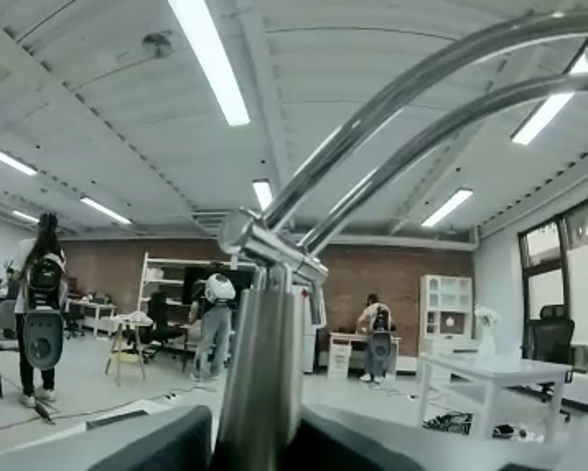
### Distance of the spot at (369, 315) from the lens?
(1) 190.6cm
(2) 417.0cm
(2) 417.0cm

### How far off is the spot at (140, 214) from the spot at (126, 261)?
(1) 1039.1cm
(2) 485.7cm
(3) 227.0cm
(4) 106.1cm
(4) 106.1cm

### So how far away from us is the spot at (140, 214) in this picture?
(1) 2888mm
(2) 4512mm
(2) 4512mm

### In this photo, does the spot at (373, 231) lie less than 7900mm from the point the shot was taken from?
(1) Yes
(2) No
(1) Yes

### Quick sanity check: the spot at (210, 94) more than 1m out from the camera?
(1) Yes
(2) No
(1) Yes

